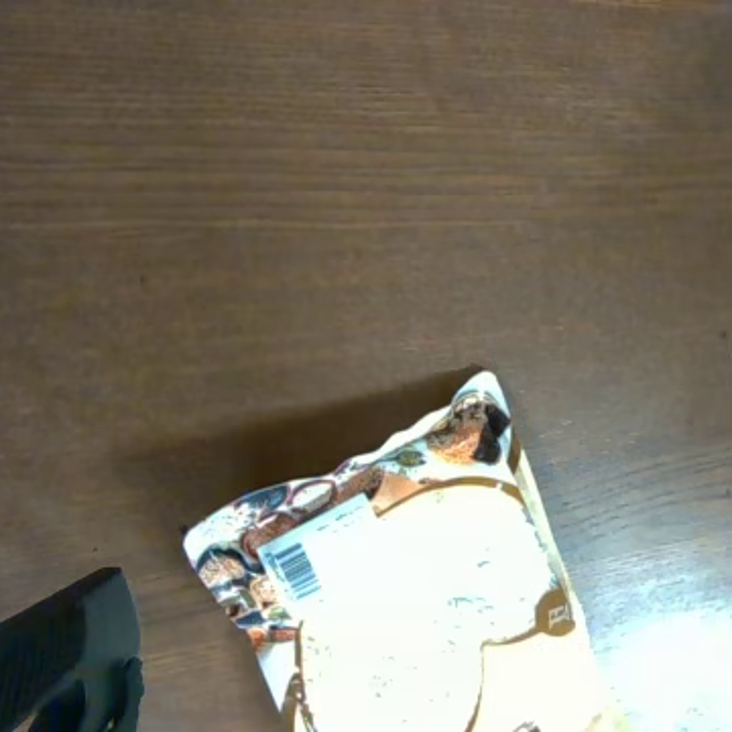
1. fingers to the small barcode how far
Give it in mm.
That's about 195 mm.
